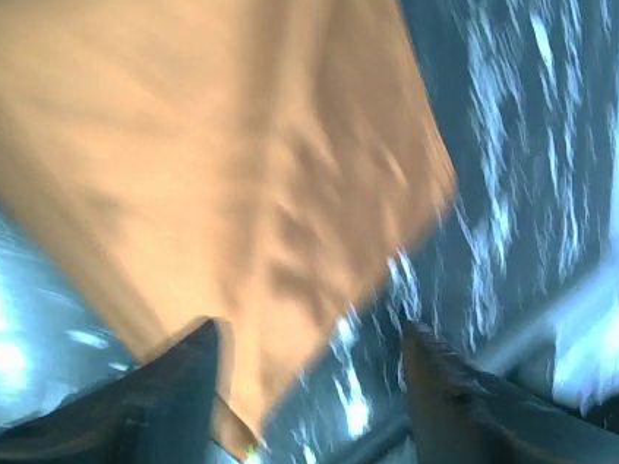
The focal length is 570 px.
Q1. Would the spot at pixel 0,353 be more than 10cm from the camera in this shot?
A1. Yes

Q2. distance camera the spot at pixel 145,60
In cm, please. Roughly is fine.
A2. 25

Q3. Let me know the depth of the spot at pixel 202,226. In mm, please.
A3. 277

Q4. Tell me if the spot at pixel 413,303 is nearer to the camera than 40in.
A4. Yes

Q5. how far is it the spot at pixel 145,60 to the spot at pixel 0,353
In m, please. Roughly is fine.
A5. 0.13

